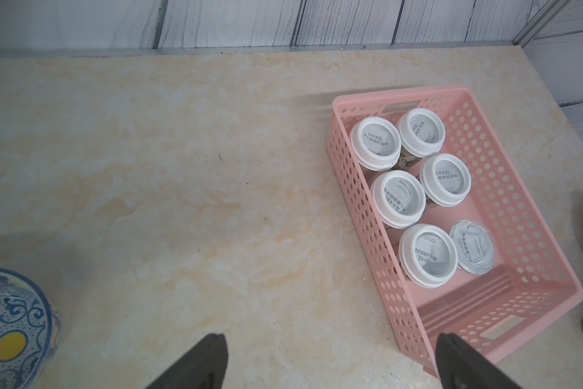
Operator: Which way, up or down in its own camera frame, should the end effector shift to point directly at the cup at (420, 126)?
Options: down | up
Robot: up
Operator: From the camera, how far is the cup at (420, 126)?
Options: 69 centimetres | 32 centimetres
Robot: 32 centimetres
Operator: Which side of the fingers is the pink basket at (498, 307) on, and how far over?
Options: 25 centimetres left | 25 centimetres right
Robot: 25 centimetres right
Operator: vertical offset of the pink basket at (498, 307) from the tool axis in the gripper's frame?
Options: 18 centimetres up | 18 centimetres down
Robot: 18 centimetres down
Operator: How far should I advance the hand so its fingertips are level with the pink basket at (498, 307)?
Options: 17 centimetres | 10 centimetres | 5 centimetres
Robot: 17 centimetres
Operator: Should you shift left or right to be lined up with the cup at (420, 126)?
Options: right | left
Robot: right
